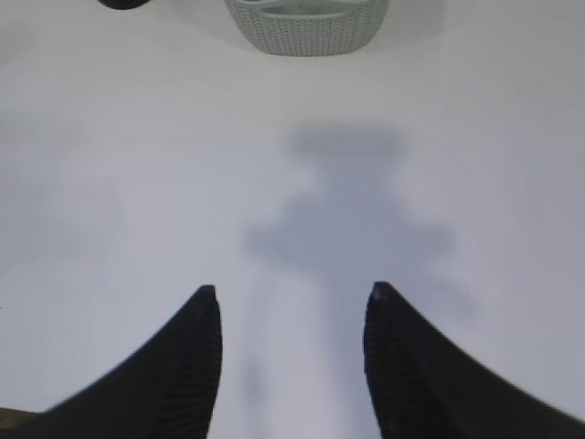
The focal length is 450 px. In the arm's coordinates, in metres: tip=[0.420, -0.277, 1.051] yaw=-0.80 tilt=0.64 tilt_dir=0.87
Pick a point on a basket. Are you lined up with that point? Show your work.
Basket: at (306, 20)
Going straight down, the gripper lands at: (308, 295)
Gap right in the picture ≈ 0.004 m
Gap up in the picture ≈ 0.226 m
Picture right, in the arm's axes = (cos(yaw), sin(yaw)) = (cos(-0.80), sin(-0.80)) = (0.697, -0.717)
Picture up, in the arm's axes = (-sin(yaw), cos(yaw)) = (0.717, 0.697)
Move = gap right · picture right + gap up · picture up = 0.004 · (0.697, -0.717) + 0.226 · (0.717, 0.697) = (0.165, 0.155) m
New position = tip + move = (0.420, -0.277) + (0.165, 0.155) = (0.585, -0.122) m
Distance to move = √(0.165² + 0.155²) = 0.226 m
Lined up (within 0.02 m)? 0.226 ≥ 0.02, so no
